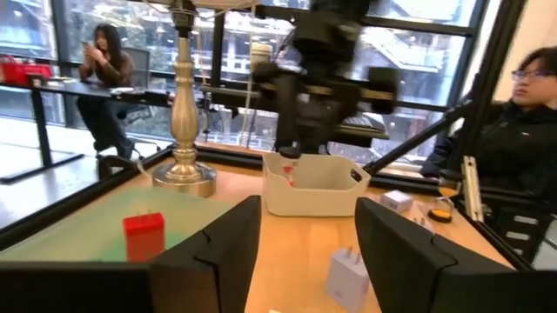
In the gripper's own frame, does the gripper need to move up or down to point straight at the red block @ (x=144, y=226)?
It's down.

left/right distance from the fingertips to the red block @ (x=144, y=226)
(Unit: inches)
Maybe 7.1 inches to the left.

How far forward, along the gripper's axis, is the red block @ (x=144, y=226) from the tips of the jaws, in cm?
Around 20.2 centimeters forward.

